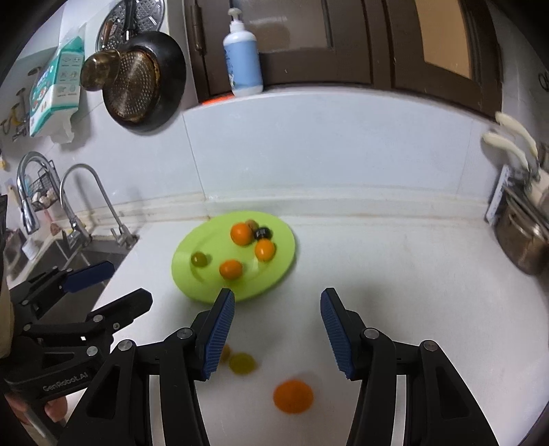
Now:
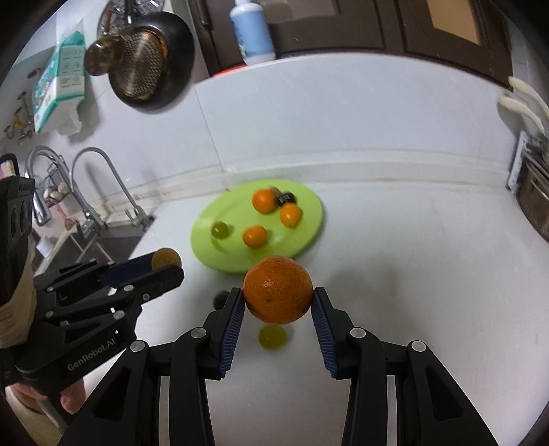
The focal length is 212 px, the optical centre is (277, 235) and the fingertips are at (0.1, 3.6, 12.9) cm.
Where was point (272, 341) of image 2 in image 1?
[242, 368]
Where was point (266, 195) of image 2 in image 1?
[243, 228]
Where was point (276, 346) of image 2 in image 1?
[247, 372]
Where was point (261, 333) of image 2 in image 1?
[232, 360]
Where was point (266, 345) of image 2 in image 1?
[236, 371]
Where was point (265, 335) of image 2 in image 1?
[235, 361]
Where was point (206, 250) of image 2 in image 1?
[184, 277]
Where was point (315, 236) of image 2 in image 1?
[287, 270]
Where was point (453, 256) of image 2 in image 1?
[421, 290]
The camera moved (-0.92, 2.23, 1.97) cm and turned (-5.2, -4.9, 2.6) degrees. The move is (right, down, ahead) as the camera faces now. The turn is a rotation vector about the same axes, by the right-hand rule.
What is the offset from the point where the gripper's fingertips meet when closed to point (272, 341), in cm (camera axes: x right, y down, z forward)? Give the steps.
In image 1: (242, 368)
Lens distortion: too large to triangulate
Depth by eye ~ 18.9 cm
Right of the camera ~ -0.5 cm
Down from the camera ~ 10.4 cm
From the fingertips = (right, down, depth) - fingertips = (-0.5, 10.4, 18.9) - (0.1, 3.6, 12.9) = (-0.6, 6.8, 6.0) cm
If I closed now, would that point be between the fingertips? no
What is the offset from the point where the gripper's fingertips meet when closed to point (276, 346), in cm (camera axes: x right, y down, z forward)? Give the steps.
In image 1: (247, 372)
Lens distortion: too large to triangulate
Depth by eye ~ 18.9 cm
Right of the camera ~ -0.1 cm
Down from the camera ~ 10.9 cm
From the fingertips = (right, down, depth) - fingertips = (-0.1, 10.9, 18.9) - (0.1, 3.6, 12.9) = (-0.2, 7.3, 6.0) cm
If I closed now, would that point be between the fingertips? no
